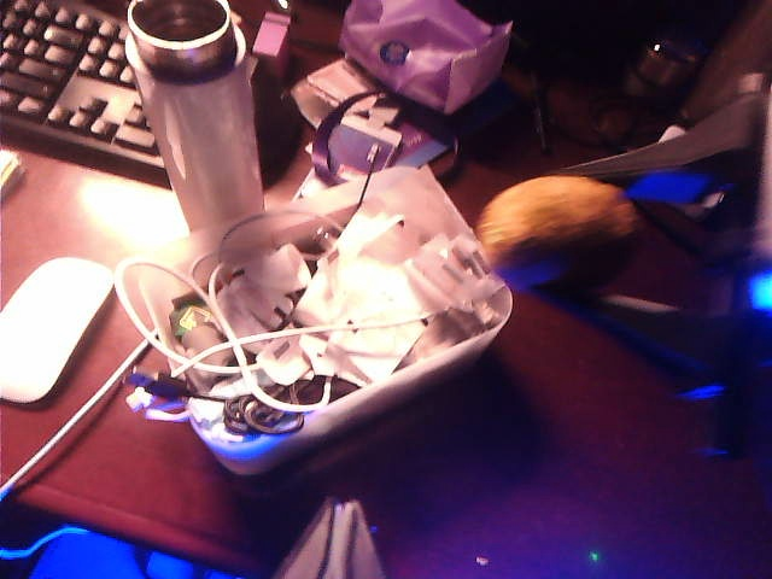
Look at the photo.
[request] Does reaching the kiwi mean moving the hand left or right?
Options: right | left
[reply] right
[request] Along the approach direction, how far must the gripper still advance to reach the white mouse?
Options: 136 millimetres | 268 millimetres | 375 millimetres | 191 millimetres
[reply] 268 millimetres
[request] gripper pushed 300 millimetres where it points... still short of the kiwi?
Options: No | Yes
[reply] No
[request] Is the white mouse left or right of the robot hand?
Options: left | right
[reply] left
